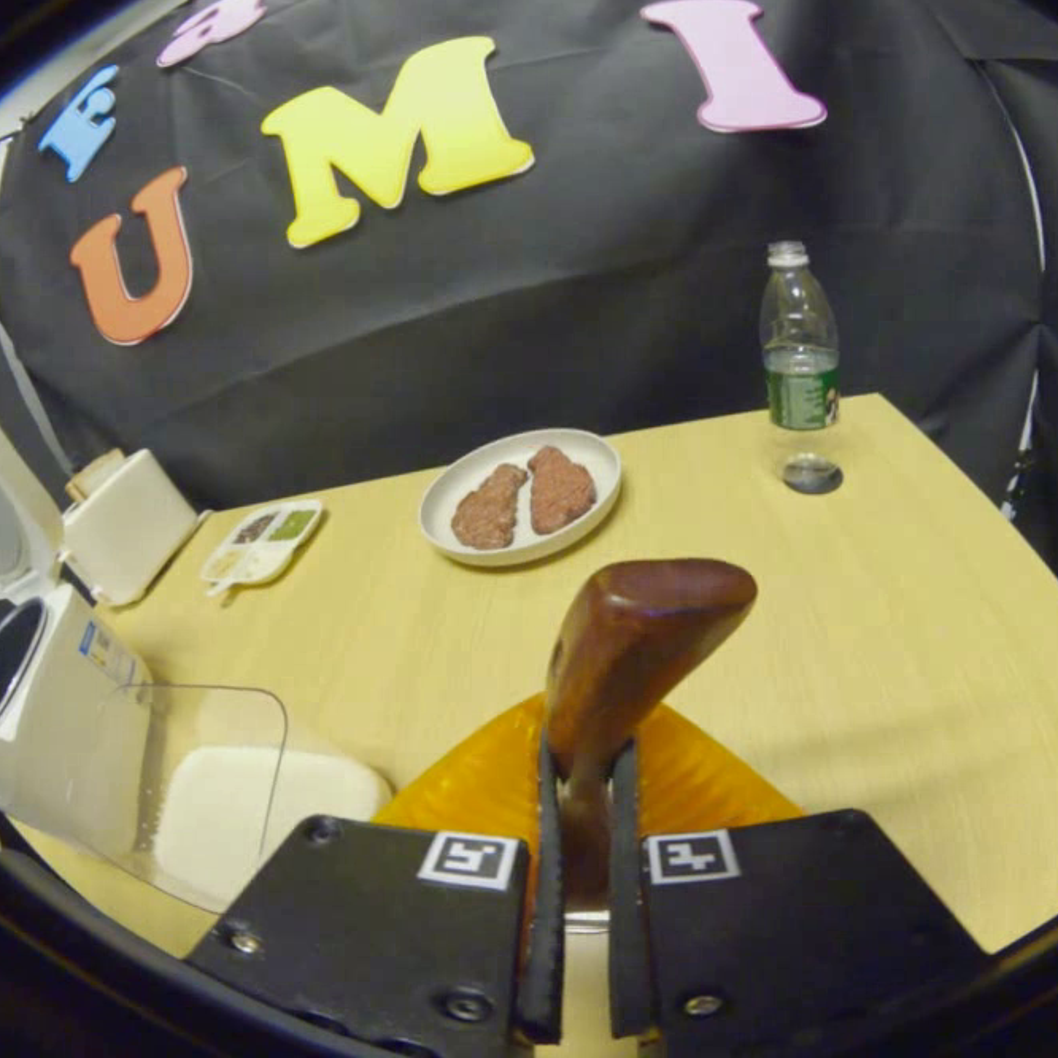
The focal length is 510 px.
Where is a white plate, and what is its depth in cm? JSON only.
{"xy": [591, 451], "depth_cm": 50.7}
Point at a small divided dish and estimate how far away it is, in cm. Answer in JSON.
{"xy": [251, 555], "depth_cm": 51.7}
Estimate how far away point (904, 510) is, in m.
0.343
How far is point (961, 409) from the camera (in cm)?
62.1
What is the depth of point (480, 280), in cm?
57.6
